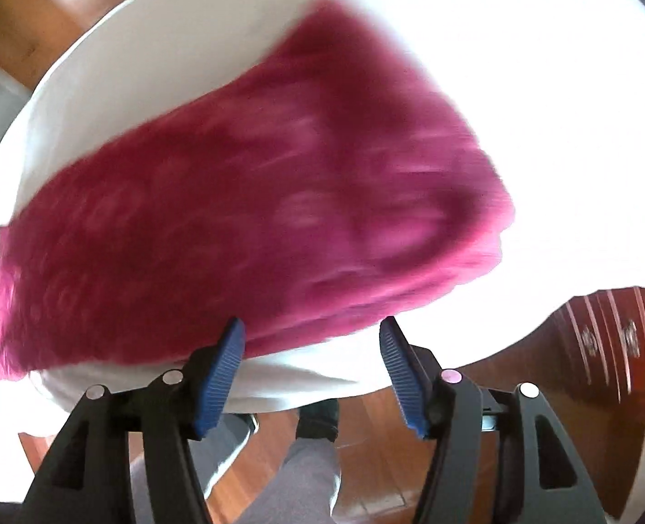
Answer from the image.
Distance of the spot at (373, 361) relative to the spot at (177, 36)? Report lengths in cm. Digits only.
39.7
the spot at (278, 441) further from lens than the spot at (201, 23)
Yes
In this picture, how far from the camera is the spot at (373, 361)? Report lengths in cm. Digits only.
20.0
